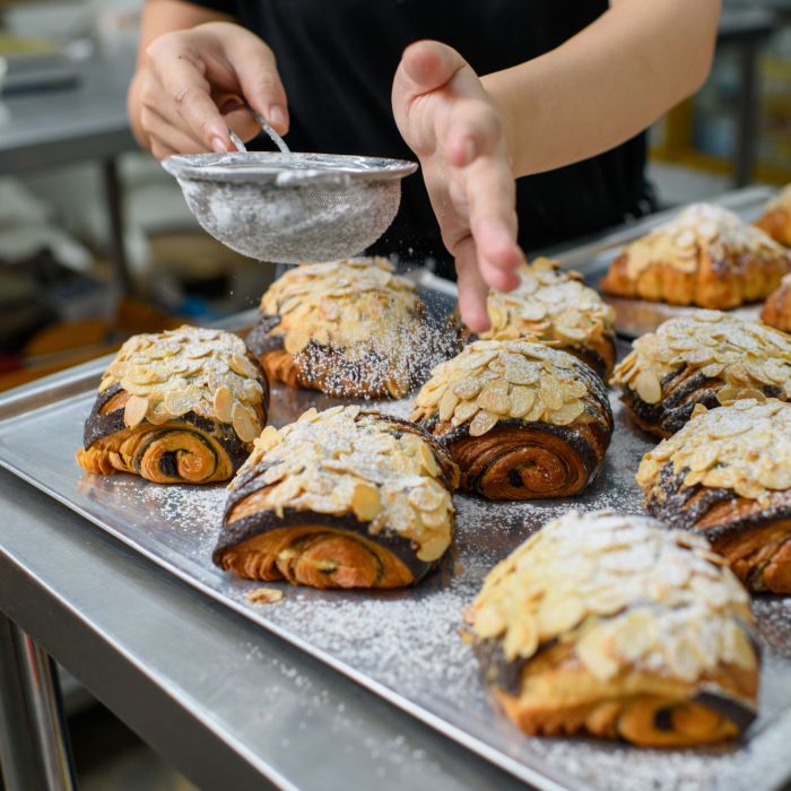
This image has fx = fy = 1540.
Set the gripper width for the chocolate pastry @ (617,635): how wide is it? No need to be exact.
90 millimetres.
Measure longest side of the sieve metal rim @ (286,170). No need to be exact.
121 millimetres.
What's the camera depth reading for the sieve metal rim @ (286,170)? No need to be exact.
737 millimetres.
